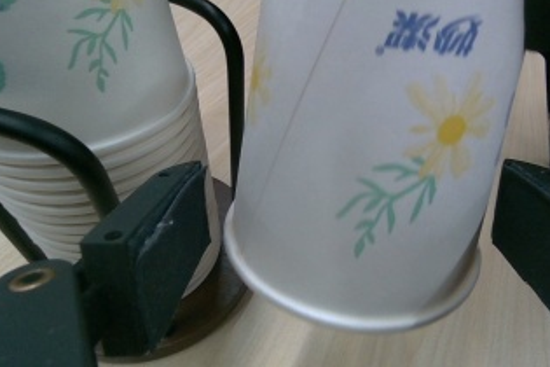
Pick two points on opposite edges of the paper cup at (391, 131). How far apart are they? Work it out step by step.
Physical size: about 5.2 cm
Opposite edges: (248, 109), (498, 148)
Size in pixels = sqrt((498 - 248)^2 + (148 - 109)^2) = 253 px
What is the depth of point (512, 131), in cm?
32.5
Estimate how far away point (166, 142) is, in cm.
11.9
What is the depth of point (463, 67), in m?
0.064
